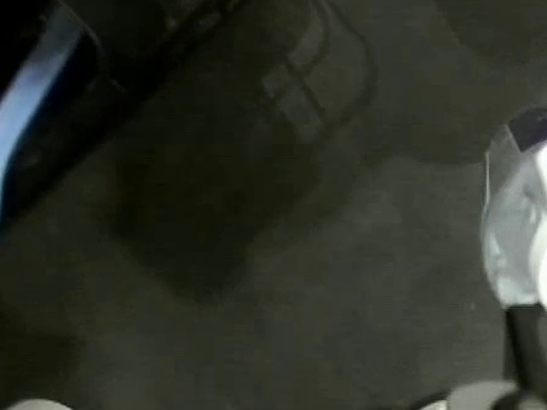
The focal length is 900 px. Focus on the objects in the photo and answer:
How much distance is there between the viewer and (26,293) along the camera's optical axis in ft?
1.819

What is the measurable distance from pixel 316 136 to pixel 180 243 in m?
0.099

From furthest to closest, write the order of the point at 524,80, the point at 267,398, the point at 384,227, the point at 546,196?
the point at 267,398 → the point at 384,227 → the point at 524,80 → the point at 546,196

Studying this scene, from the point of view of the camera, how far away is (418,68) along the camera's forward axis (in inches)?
18.13

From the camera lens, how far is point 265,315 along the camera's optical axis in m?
0.511

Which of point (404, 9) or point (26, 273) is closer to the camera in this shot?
point (404, 9)

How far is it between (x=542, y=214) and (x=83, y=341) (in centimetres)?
40.8

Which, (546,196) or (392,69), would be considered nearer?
(546,196)

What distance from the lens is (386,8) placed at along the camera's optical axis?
460 millimetres

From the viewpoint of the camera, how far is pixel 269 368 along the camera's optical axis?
51.6cm

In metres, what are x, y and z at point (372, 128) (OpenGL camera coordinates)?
(0.052, 0.040, -0.473)

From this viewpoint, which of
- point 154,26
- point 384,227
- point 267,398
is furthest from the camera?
point 267,398

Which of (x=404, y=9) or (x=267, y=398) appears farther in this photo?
(x=267, y=398)

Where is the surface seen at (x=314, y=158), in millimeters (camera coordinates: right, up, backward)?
(23, 25, -486)

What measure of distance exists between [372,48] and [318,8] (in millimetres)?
34

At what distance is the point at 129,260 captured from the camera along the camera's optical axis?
1.739 ft

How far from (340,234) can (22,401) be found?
0.221 meters

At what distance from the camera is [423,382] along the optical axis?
1.608ft

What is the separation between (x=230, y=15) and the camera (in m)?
0.464

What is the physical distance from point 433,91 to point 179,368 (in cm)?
21.6

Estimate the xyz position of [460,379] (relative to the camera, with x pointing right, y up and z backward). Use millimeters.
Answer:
(102, -96, -484)

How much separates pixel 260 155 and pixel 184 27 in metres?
0.088

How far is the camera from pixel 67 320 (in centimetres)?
55.0
